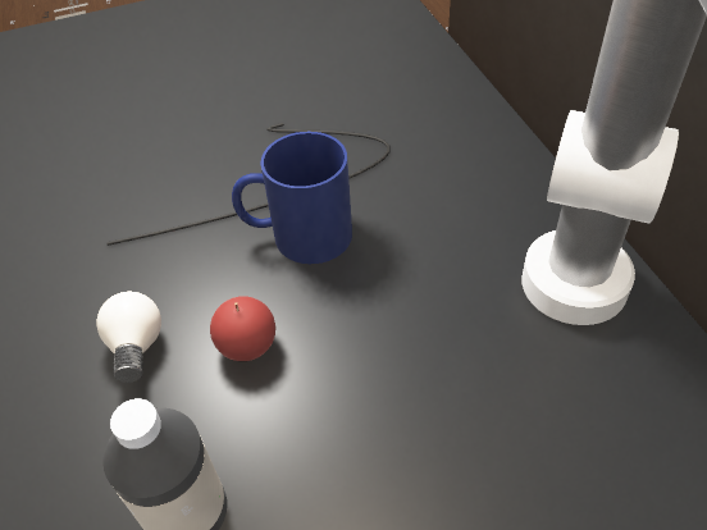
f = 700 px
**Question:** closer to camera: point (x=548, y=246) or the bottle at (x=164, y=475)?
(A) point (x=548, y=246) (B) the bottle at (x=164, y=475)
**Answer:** B

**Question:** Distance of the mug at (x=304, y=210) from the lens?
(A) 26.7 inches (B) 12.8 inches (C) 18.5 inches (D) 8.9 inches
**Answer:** A

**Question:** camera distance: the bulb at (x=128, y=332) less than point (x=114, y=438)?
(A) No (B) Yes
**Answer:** A

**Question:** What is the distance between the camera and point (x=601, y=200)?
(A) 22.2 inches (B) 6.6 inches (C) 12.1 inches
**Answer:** A

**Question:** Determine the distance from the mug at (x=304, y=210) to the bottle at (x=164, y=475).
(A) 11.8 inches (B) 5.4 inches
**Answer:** A

